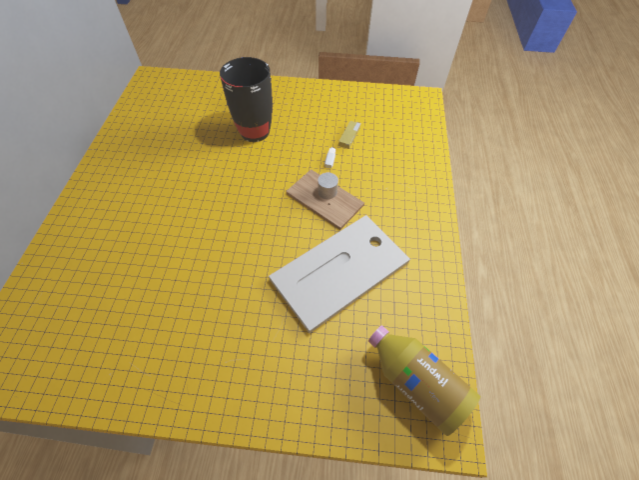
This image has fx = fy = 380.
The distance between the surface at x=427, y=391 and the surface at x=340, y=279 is 209 mm.
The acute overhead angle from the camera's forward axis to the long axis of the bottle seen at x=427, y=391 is 45 deg.
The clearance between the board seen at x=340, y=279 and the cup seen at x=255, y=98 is 275 mm.
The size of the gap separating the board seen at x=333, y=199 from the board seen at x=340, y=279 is 8 mm.
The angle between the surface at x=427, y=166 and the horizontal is 0 deg.
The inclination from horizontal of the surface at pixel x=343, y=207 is 0 deg.
